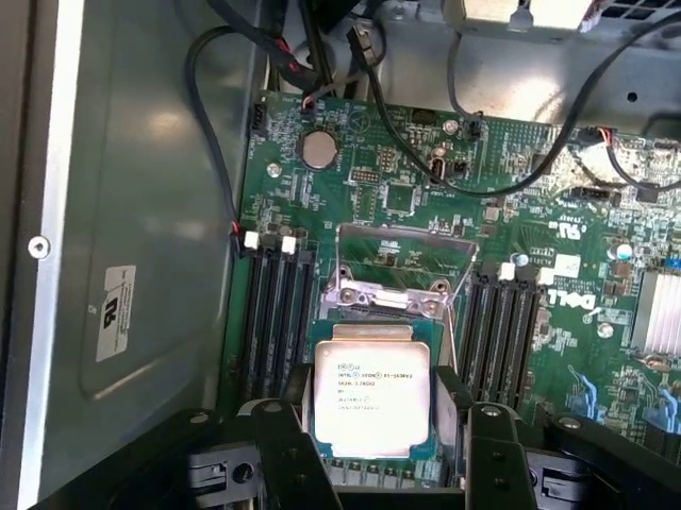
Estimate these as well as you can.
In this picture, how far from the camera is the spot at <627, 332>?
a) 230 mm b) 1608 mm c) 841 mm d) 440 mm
a
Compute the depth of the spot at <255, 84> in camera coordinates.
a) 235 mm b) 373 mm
a
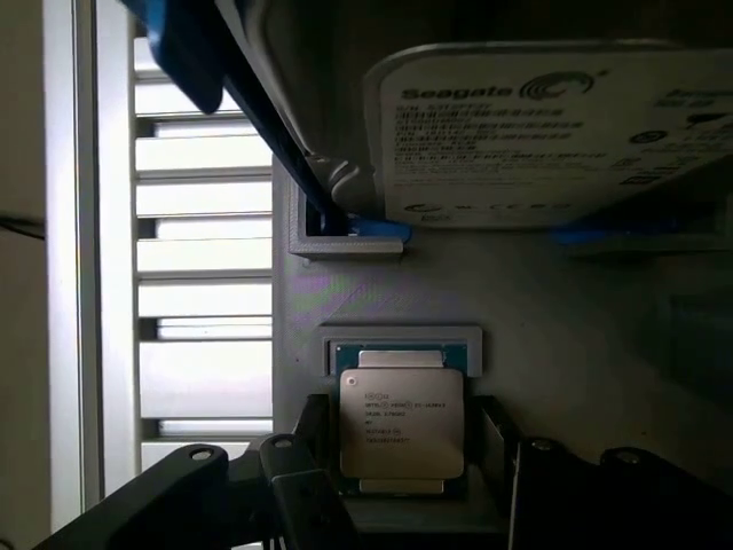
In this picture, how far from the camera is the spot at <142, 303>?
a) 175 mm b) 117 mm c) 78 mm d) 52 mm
a
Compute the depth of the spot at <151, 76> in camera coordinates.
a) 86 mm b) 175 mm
b
